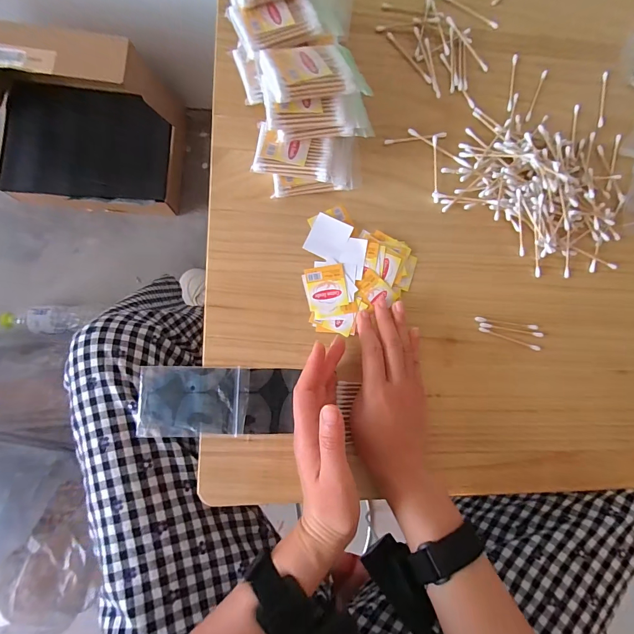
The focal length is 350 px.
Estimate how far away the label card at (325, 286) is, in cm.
35.7
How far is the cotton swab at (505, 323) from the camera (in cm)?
38.0
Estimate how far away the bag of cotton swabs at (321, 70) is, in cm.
30.9
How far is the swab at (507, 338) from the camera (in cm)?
37.0
